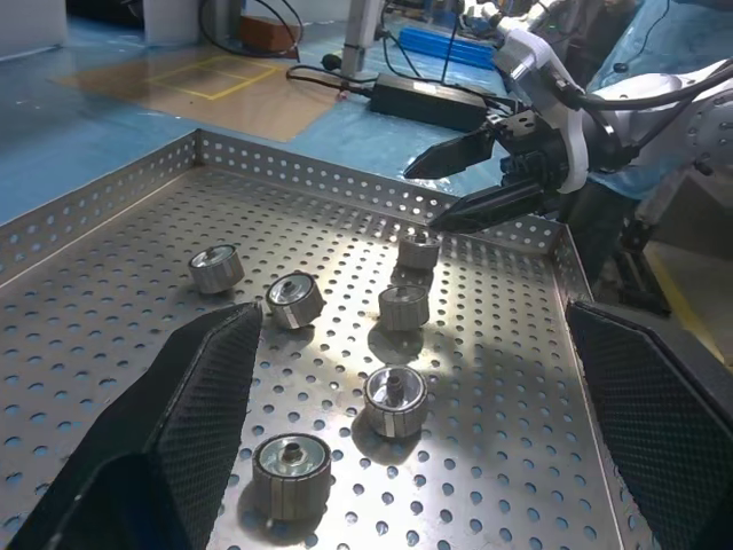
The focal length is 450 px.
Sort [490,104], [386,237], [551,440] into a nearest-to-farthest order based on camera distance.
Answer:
[551,440]
[386,237]
[490,104]

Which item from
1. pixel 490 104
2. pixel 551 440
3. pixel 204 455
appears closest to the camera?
pixel 204 455

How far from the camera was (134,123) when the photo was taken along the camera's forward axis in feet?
1.82

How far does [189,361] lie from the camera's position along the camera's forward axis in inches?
2.79

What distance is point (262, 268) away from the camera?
356mm

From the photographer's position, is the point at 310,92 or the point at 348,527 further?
the point at 310,92

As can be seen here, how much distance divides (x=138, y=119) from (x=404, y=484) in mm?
557

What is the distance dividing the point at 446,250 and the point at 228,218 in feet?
0.68

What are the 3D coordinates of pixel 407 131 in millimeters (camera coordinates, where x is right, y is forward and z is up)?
(67, 750, 249)

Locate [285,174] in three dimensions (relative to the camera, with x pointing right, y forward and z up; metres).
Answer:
(-0.088, 0.484, 0.113)

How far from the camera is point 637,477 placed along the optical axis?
0.243 feet

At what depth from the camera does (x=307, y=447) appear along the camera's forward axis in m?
0.21

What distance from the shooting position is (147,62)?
0.79 metres

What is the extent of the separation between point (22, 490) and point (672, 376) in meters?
0.24

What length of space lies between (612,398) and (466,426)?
192 mm

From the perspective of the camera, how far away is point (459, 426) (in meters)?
0.26

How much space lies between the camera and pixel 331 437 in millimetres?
241

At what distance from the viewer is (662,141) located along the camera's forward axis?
318 mm

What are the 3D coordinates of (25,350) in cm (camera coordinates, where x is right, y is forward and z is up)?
(-19.5, 25.1, -4.0)

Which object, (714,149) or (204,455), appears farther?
(714,149)

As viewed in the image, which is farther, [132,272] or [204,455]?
[132,272]

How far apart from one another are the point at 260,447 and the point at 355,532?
0.06 m

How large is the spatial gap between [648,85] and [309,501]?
0.35 metres
